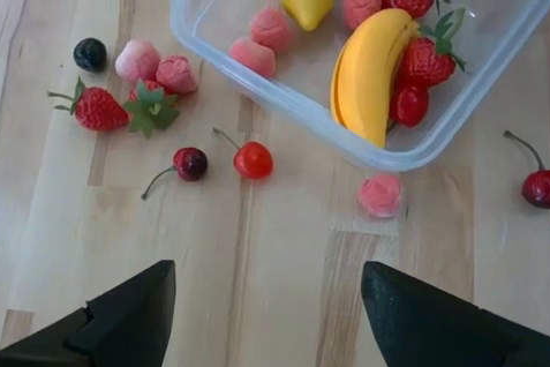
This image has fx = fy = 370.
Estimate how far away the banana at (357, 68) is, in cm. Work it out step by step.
True span ~ 3.4 cm
Edges: (337, 62), (391, 78)
Span in the image = sqrt((391 - 337)**2 + (78 - 62)**2) = 56 px
Depth = focal length * true span / span in the image = 370 * 3.4 / 56 = 22.5 cm
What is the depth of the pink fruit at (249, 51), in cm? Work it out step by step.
True span ~ 3.2 cm
Edges: (234, 42), (275, 68)
Span in the image = sqrt((275 - 234)**2 + (68 - 42)**2) = 49 px
Depth = focal length * true span / span in the image = 370 * 3.2 / 49 = 24.2 cm
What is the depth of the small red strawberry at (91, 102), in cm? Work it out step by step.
True span ~ 3.0 cm
Edges: (78, 122), (101, 88)
Span in the image = sqrt((101 - 78)**2 + (122 - 88)**2) = 41 px
Depth = focal length * true span / span in the image = 370 * 3.0 / 41 = 27.1 cm
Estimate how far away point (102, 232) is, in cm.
26.7
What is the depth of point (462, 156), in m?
0.235
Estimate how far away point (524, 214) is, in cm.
22.2
